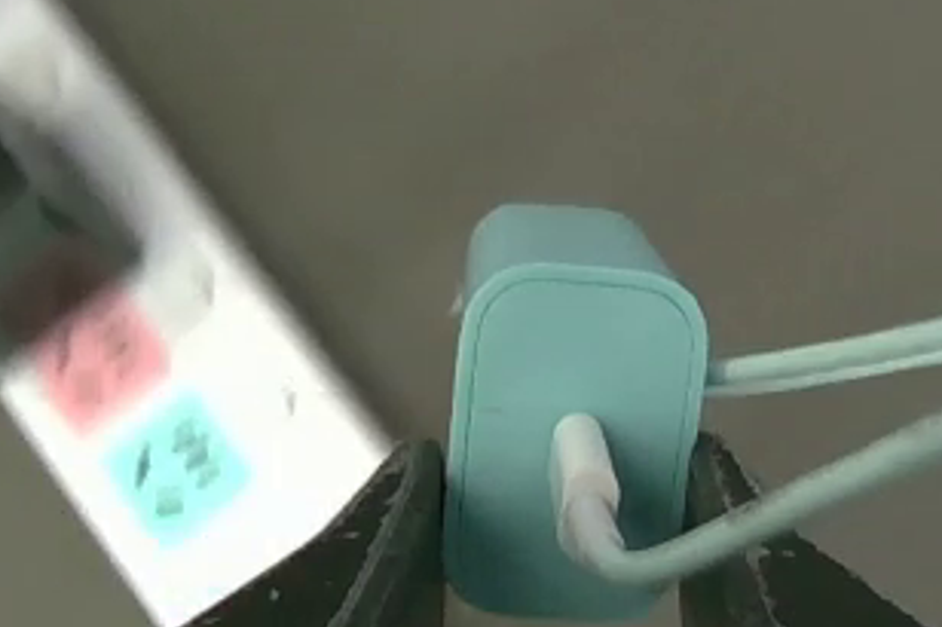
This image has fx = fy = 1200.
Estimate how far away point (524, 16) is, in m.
0.420
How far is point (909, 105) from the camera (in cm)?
41.0
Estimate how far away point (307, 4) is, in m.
0.422
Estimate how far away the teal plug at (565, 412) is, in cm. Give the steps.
True size ≈ 2.8 cm
Edges: (452, 401), (699, 427)
Apparent size = √((699 - 452)² + (427 - 401)²) = 248 px
Distance = focal length × true size / apparent size = 1200 × 2.8 / 248 = 13.5 cm
